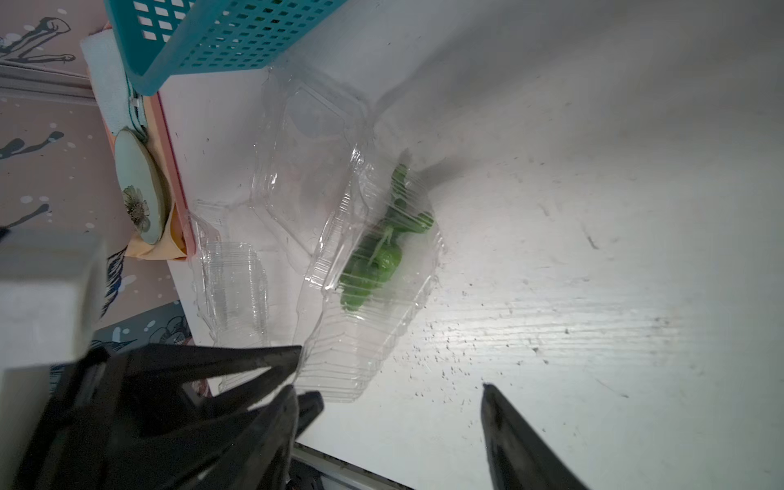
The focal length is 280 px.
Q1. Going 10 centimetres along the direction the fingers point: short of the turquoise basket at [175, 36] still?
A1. Yes.

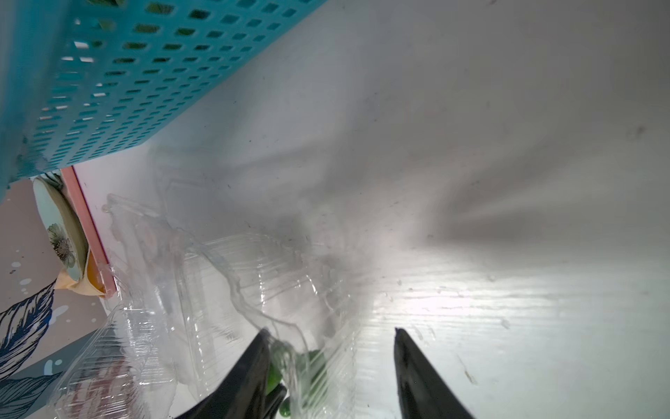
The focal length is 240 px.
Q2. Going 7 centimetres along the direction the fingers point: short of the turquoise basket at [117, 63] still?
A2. No.

